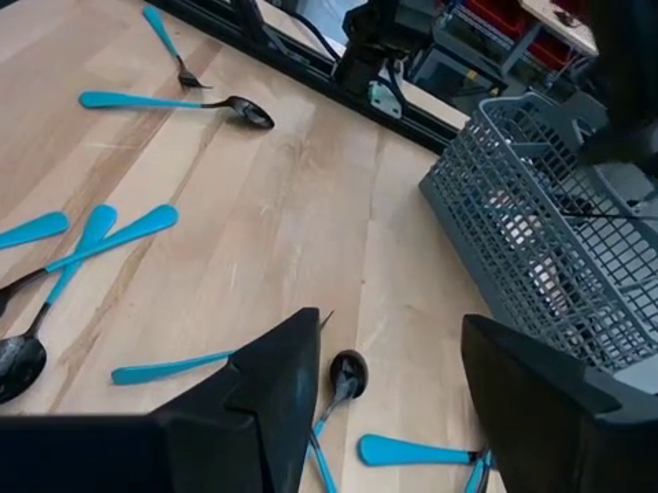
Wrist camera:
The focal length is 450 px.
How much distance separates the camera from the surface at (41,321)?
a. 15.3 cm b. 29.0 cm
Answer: b.
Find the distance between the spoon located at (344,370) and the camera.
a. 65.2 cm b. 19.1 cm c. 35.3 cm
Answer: c.
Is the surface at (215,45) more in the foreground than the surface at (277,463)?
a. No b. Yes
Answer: a.
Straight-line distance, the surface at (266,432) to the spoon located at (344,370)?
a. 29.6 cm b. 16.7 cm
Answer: a.
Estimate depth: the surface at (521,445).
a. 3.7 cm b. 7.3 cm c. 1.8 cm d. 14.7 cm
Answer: b.
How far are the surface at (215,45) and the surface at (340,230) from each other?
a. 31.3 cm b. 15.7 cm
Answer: a.
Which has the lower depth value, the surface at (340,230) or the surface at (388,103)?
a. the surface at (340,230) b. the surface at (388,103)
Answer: a.
